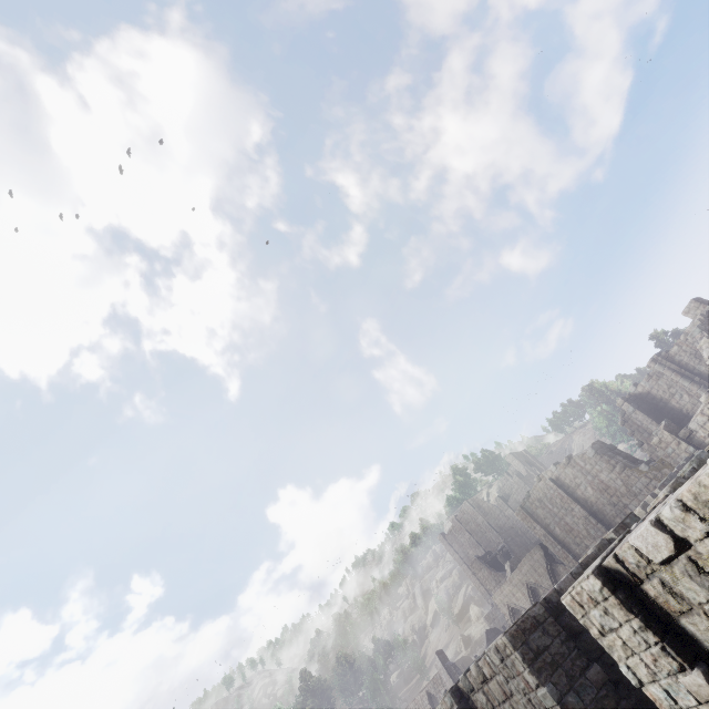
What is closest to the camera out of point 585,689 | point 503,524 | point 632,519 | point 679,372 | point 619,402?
point 585,689

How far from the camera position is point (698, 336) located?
22938mm

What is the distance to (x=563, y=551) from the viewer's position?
29828mm

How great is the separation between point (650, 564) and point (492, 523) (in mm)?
61776

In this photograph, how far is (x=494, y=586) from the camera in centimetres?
4772

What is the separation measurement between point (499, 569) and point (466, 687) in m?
49.4

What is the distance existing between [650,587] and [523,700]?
17.3ft

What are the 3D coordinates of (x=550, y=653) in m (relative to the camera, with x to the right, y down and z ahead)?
(4.26, 6.50, 7.72)

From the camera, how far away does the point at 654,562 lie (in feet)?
15.8

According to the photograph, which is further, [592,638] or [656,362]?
[656,362]

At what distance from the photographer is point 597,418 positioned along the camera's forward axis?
6122cm

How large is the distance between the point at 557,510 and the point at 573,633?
83.0 feet

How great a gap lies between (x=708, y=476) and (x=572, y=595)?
3.39 metres

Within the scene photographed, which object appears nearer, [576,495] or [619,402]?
[576,495]

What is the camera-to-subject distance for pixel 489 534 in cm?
5862

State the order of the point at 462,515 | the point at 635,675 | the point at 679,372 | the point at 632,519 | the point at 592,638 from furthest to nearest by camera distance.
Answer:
1. the point at 462,515
2. the point at 679,372
3. the point at 632,519
4. the point at 592,638
5. the point at 635,675

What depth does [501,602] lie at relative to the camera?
3644cm

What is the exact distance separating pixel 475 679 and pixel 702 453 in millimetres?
8470

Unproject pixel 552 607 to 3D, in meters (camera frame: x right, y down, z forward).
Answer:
(4.85, 6.20, 8.69)

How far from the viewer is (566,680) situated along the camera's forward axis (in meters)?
7.36

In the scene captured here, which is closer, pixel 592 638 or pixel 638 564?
pixel 638 564

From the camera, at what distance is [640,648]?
5.17 metres

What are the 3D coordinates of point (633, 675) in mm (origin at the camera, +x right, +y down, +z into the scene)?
(4267, 4912, 5430)
